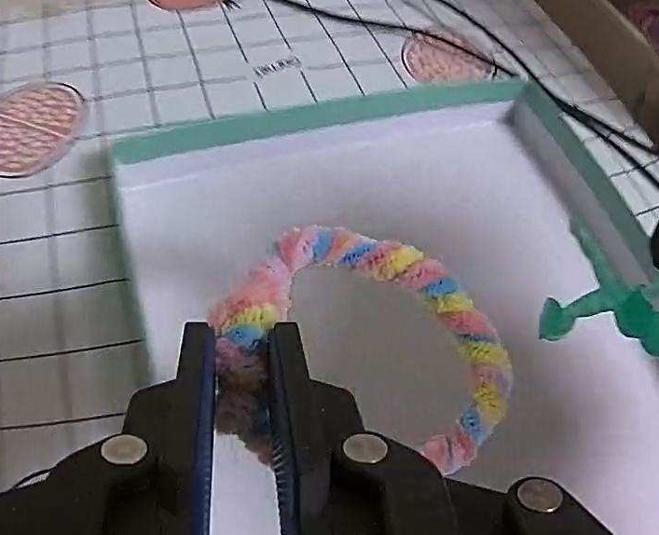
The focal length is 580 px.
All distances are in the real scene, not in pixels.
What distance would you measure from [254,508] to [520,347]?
156 millimetres

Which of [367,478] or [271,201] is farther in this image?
[271,201]

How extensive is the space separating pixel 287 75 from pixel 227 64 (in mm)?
41

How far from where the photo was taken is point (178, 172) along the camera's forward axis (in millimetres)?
288

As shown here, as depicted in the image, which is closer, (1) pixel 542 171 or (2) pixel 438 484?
(2) pixel 438 484

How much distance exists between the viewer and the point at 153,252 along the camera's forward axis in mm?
263

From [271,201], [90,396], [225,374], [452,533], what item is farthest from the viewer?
[271,201]

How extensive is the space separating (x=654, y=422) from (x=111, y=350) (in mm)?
287

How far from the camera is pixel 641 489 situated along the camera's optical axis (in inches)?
10.06

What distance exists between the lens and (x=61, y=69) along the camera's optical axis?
32.5 cm

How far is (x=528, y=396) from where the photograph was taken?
0.27 metres

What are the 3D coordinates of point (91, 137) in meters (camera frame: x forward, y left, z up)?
(0.298, 0.133, 0.072)

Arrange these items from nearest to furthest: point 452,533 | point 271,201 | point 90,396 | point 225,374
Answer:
point 452,533, point 225,374, point 90,396, point 271,201

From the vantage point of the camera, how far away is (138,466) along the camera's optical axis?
2.98 inches

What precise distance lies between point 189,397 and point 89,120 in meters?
0.26

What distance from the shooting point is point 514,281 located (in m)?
0.31

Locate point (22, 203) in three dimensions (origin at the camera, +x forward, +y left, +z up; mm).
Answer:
(259, 153, 30)

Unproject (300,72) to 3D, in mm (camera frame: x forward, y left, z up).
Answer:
(382, 18, 134)

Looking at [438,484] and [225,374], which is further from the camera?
[225,374]

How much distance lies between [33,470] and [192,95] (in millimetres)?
241

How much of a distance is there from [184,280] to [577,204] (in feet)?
0.81

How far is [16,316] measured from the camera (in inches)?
8.90

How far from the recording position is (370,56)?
1.370ft
